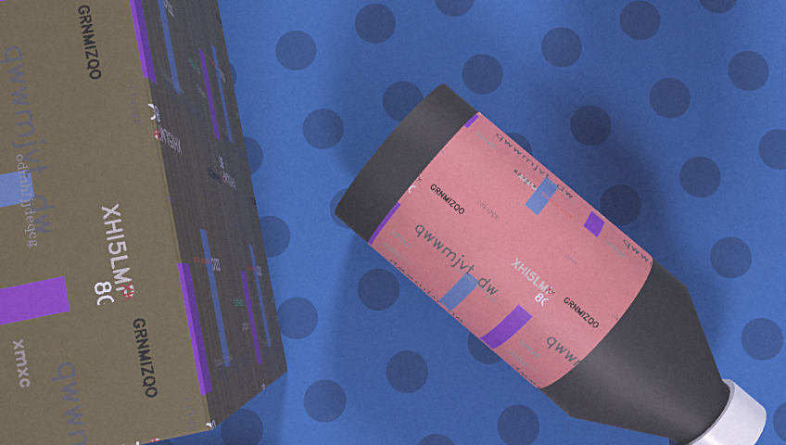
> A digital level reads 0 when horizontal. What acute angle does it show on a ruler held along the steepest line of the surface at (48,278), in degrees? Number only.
0
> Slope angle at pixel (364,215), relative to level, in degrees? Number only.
55
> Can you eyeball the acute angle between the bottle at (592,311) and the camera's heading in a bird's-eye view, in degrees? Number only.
52
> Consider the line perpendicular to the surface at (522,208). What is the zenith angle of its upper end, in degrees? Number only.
18
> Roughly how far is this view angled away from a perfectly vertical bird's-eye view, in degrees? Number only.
5
